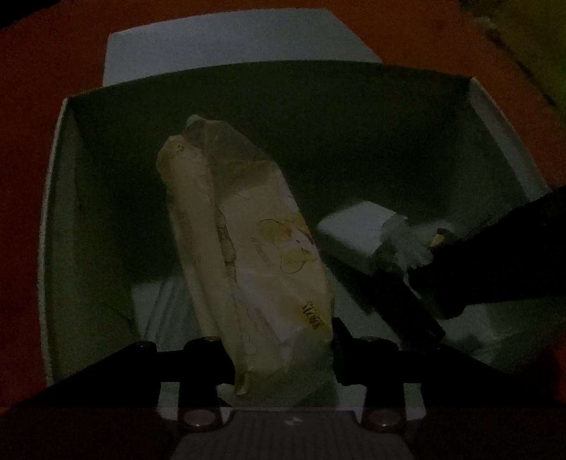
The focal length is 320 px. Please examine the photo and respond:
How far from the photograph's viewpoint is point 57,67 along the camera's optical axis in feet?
1.14

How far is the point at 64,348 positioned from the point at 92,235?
8.9cm

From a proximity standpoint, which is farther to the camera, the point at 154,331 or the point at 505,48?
the point at 505,48

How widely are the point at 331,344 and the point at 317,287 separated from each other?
0.03m

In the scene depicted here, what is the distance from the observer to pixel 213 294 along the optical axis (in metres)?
0.12

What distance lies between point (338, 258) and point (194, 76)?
0.565 ft

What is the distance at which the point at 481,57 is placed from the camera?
0.55 metres

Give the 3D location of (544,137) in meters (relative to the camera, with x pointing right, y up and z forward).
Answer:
(0.541, 0.206, 0.464)

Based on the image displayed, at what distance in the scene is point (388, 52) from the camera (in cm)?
45.3

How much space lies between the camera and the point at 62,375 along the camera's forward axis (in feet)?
0.32

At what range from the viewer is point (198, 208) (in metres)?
0.14

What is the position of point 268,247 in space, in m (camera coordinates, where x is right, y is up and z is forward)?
(-0.007, -0.008, 0.148)

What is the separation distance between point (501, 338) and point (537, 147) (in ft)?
1.41

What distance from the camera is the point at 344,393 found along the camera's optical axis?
0.687ft

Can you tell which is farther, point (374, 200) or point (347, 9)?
point (347, 9)

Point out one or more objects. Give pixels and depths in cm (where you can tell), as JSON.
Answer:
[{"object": "orange table", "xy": [1, 170]}, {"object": "white block", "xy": [355, 233]}, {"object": "open white box", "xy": [55, 212], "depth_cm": 13.0}, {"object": "white lid", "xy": [232, 39], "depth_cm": 34.3}, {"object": "tube", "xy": [405, 241]}]

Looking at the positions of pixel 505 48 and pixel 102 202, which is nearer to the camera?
pixel 102 202

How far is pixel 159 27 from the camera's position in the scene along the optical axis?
351 millimetres
